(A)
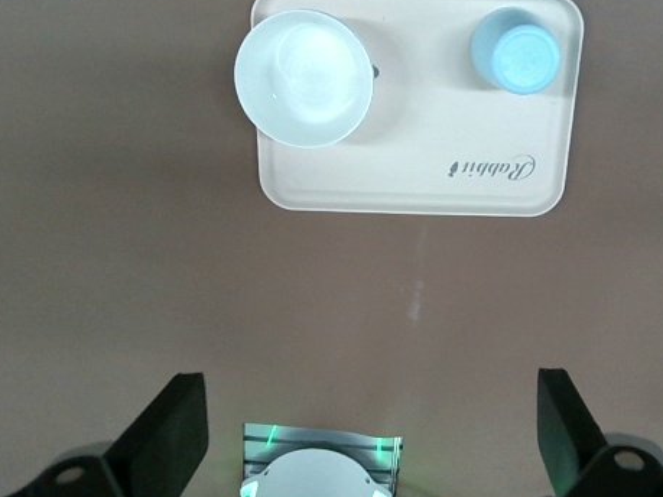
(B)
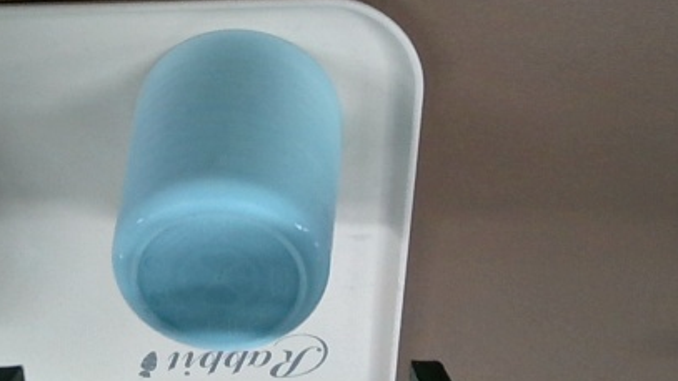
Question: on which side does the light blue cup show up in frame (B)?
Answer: left

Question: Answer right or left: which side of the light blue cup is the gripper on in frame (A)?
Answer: left

